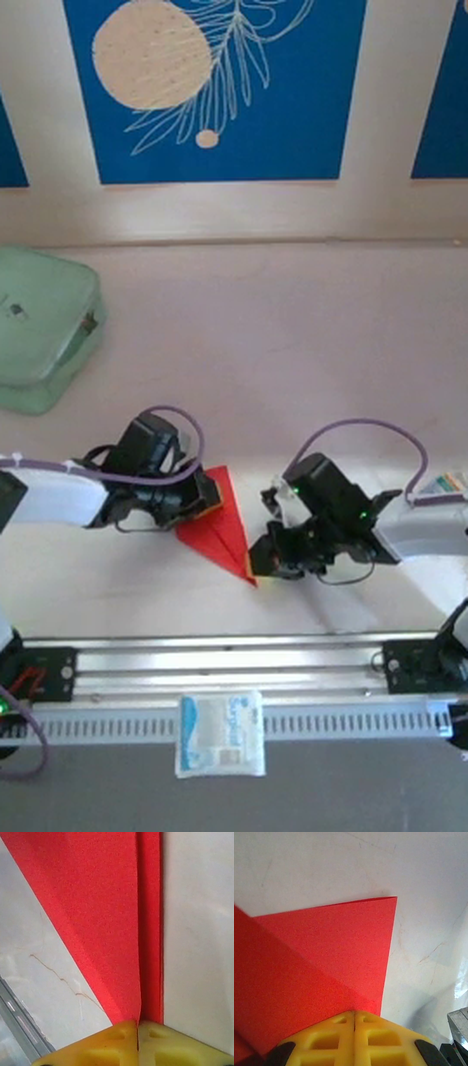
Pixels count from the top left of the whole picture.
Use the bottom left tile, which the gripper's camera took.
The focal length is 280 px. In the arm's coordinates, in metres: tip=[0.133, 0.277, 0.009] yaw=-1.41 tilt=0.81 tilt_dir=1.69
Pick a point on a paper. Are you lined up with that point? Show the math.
Paper: at (87, 873)
Where the gripper would land if lowered vertically: (141, 1032)
Offset right in the image: about -0.024 m
Offset up in the image: about 0.052 m
Image right, in the arm's axes = (cos(yaw), sin(yaw)) = (cos(-1.41), sin(-1.41)) = (0.160, -0.987)
Image up, in the arm's axes = (-sin(yaw), cos(yaw)) = (0.987, 0.160)
Move = offset right * image right + offset up * image up = -0.024 * (0.160, -0.987) + 0.052 * (0.987, 0.160) = (0.047, 0.032) m
Goal = tip + move = (0.133, 0.277) + (0.047, 0.032) = (0.180, 0.309) m
Distance to move = sqrt(0.047^2 + 0.032^2) = 0.057 m
Lined up (within 0.02 m)? 0.057 >= 0.02, so no
